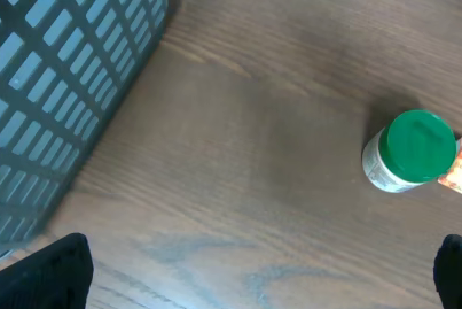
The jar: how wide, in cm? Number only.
6.2

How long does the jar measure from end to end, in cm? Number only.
9.2

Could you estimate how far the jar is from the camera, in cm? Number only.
33.9

